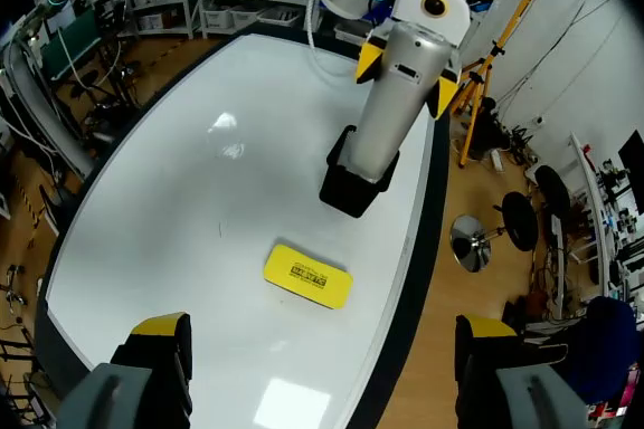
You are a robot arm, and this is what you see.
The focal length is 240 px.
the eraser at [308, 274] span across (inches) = 2.0
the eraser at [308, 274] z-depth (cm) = 28.5
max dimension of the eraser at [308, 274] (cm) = 11.0
